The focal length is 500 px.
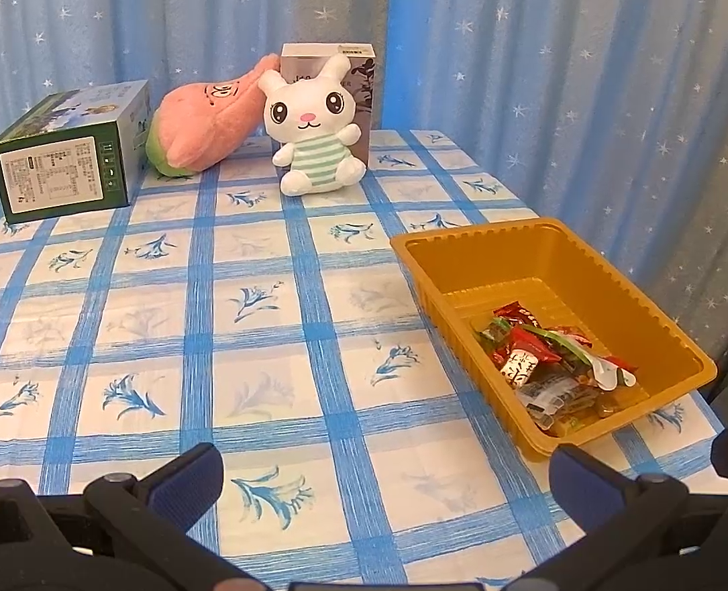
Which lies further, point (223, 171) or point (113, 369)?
point (223, 171)

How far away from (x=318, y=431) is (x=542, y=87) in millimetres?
796

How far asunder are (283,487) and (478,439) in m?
0.16

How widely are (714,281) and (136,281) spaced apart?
1322mm

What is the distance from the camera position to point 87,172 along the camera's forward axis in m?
0.59

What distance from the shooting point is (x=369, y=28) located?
804mm

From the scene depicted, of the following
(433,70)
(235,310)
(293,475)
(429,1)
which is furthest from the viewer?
(433,70)

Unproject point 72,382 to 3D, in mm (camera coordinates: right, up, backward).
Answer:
(-264, -74, -394)

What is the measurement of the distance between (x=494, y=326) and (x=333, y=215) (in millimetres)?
267

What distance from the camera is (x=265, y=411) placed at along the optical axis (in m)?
0.39

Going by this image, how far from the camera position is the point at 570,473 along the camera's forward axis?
0.12 meters

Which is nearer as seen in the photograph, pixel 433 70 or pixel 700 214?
pixel 433 70

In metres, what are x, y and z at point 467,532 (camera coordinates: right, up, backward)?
(0.070, -0.163, -0.313)

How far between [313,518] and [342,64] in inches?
22.29

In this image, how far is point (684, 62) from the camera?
818mm

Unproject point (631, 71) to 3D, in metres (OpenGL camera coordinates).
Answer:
(0.533, 0.466, -0.843)

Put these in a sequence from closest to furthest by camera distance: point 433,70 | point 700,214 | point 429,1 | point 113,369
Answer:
point 113,369, point 429,1, point 433,70, point 700,214

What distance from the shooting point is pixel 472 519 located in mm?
321

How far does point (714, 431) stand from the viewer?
15.05 inches

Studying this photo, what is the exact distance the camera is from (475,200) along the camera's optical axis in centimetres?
69.6

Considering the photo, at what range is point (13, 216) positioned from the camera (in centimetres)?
59.0

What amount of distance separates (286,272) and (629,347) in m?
0.36

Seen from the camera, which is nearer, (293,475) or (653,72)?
(293,475)
